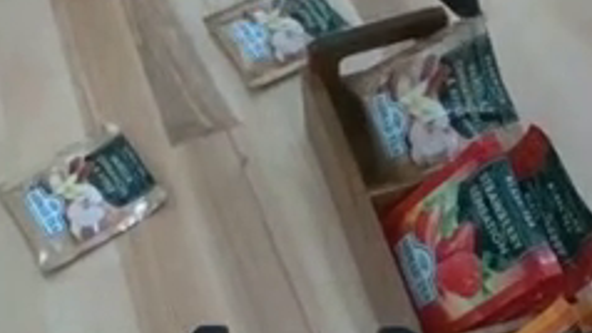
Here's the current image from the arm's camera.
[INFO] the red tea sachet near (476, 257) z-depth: 13 inches.
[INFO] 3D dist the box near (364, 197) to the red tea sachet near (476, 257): 2 inches.
